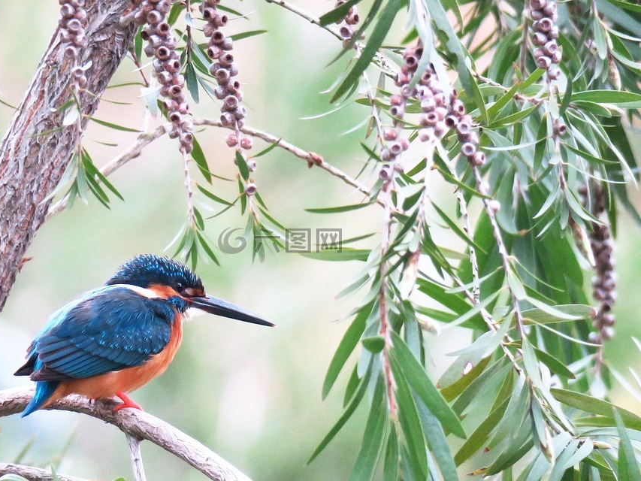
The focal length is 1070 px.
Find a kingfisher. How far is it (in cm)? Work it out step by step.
Position in the image: (121, 333)
Edges: (24, 412), (202, 285)
Size in pixels = √((202 − 24)² + (412 − 285)²) = 219 px
Real size ≈ 10.5 cm
Depth = focal length × real size ÷ size in pixels = 1070 × 10.5 ÷ 219 = 51.3 cm
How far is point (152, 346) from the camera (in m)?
0.52
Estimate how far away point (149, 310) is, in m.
0.53
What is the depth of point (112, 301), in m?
0.52
